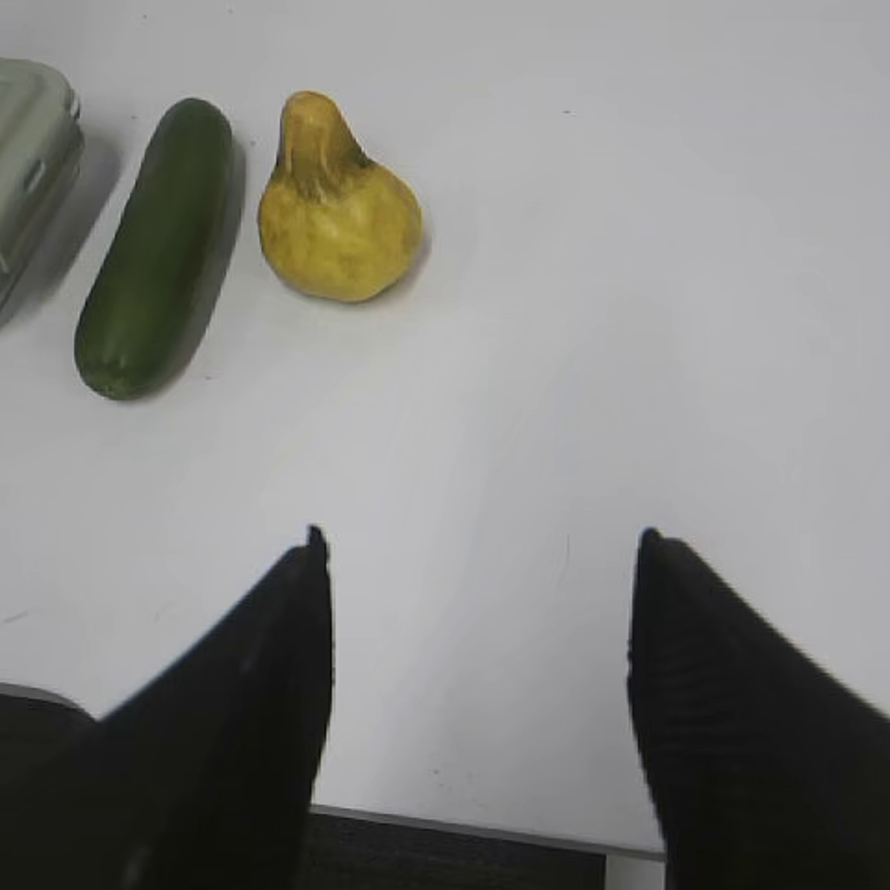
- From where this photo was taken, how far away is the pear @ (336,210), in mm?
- About 386 mm from the camera.
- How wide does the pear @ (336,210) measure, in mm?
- 74 mm wide.
